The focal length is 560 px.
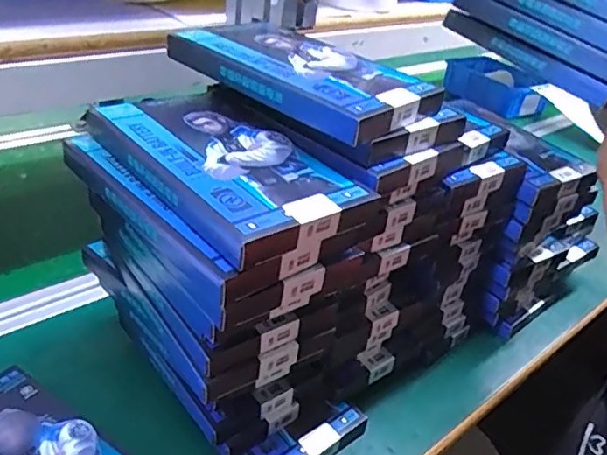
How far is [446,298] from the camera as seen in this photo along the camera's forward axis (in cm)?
49.8

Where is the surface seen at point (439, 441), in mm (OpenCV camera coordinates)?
(108, 170, 440)

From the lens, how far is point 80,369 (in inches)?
18.81

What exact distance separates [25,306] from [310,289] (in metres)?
0.336

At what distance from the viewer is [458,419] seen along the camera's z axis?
18.11 inches

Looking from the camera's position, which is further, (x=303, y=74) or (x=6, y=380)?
(x=6, y=380)

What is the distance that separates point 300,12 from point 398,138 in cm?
18.8

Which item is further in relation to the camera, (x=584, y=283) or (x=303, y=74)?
(x=584, y=283)

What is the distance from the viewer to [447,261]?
45.4cm

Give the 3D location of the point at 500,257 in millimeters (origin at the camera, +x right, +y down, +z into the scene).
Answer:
(180, 27, 505)

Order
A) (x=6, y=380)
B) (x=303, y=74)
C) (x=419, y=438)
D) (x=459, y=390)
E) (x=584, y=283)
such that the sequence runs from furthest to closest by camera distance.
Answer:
1. (x=584, y=283)
2. (x=459, y=390)
3. (x=419, y=438)
4. (x=6, y=380)
5. (x=303, y=74)

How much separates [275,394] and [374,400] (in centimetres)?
11.2

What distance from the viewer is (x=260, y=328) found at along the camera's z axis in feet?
1.064

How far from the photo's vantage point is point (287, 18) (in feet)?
1.507

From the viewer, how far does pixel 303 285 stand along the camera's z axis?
300 mm

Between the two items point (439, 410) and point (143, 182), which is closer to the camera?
point (143, 182)

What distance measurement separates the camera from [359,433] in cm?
43.0

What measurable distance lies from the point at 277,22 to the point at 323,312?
250 millimetres

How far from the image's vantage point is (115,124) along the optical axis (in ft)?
1.097

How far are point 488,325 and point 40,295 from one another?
430 mm

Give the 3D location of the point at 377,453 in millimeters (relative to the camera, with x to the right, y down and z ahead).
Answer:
(57, 173, 425)

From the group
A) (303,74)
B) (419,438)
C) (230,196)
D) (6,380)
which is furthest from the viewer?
(419,438)

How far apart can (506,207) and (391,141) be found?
179 mm
